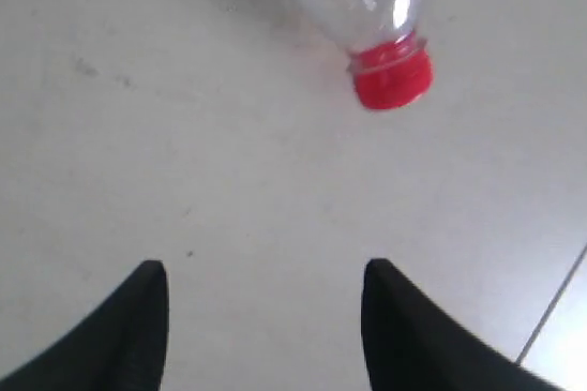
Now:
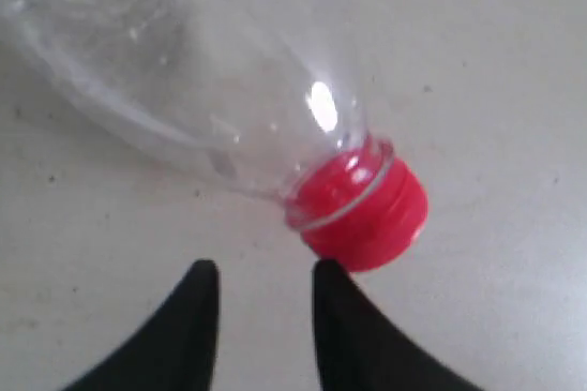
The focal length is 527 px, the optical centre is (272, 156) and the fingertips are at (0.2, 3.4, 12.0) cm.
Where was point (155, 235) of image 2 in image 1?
[267, 62]
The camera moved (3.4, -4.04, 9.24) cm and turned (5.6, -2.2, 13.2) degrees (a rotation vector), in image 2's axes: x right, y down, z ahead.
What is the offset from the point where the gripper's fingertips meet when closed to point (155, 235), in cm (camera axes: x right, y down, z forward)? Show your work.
Same point in image 1: (267, 62)
Lens distortion: small
Corrected for the turn = (267, 62) rotated by (-5.6, 2.2, -13.2) degrees = (272, 115)
Shift in y = 115 - 235 = -120 px
Pixels from centre = 115 - 156 = -41 px
Depth = (focal length * move down - pixels from centre * move ahead) / shift = (527 * (-4.04) - (-41) * 9.24) / (-120) = (-2129.08 - (-378.84)) / (-120) = -1750.24 / (-120) = 14.6 cm
Right of the camera = (x - centre x) * depth / focal length = (155 - 272) * 14.6 / 527 = -3.2 cm
Down from the camera = (y - centre y) * depth / focal length = (235 - 156) * 14.6 / 527 = 2.2 cm
Offset = (right, down, depth) - fingertips = (-3.2, 2.2, 14.6) - (0.2, 3.4, 12.0) = (-3.4, -1.2, 2.6) cm
Between the fingers? no
